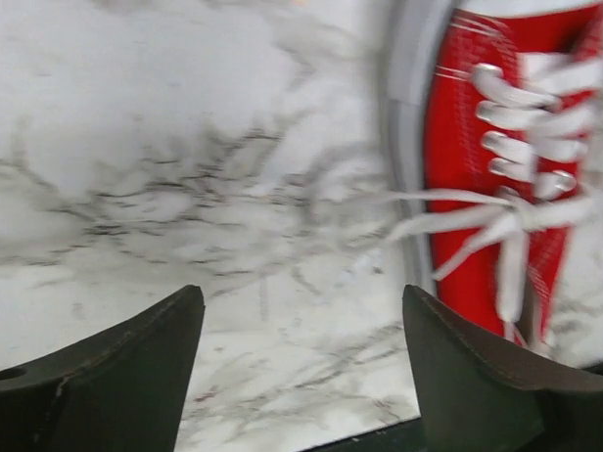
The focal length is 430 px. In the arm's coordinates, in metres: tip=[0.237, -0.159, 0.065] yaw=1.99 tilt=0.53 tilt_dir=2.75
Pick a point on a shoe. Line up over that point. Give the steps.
Shoe: at (498, 66)
Where the gripper would land: (256, 224)
Error right in the image ≈ 0.087 m
Error up in the image ≈ 0.070 m
Image right, in the arm's axes = (cos(yaw), sin(yaw)) = (cos(1.99), sin(1.99)) = (-0.407, 0.913)
Image up, in the arm's axes = (-sin(yaw), cos(yaw)) = (-0.913, -0.407)
Move = error right · image right + error up · image up = 0.087 · (-0.407, 0.913) + 0.070 · (-0.913, -0.407) = (-0.099, 0.051) m
Goal = tip + move = (0.237, -0.159) + (-0.099, 0.051) = (0.138, -0.108) m
Length of the move = √((-0.099)² + 0.051²) = 0.111 m
Lined up already (within 0.02 m)? 0.111 ≥ 0.02, so no
